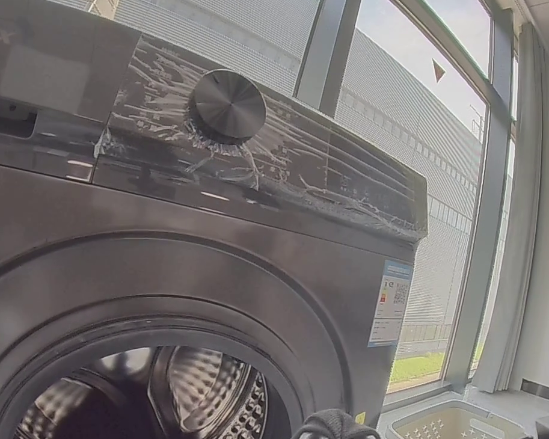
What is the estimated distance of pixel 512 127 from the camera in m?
1.92

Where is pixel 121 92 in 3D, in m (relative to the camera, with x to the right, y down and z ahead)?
(-0.105, -0.087, 0.202)

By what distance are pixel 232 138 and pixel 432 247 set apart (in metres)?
1.58

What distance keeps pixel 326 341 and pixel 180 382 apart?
1.200ft

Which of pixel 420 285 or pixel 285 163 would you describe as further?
pixel 420 285

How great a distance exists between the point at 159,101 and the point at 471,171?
2020 mm

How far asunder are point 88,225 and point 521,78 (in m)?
2.88

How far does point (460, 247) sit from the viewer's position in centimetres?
168.8

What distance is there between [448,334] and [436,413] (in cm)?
126.3

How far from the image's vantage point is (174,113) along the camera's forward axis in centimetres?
22.2

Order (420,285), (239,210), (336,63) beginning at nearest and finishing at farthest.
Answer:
1. (239,210)
2. (336,63)
3. (420,285)

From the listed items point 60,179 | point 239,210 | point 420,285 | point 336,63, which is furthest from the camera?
point 420,285

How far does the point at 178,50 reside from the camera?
9.10 inches

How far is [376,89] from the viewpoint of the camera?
51.07 inches

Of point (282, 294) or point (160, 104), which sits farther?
point (282, 294)

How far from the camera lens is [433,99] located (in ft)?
4.99

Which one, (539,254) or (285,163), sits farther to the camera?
(539,254)

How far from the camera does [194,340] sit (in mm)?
242

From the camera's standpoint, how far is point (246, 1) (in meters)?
1.00

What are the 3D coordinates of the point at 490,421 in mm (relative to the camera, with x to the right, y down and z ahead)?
(501, 473, 528)

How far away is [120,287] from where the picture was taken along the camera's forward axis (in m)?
0.22

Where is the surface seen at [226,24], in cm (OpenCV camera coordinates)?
(-17.6, -64.6, 97.6)

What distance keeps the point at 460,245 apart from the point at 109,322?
1932 millimetres
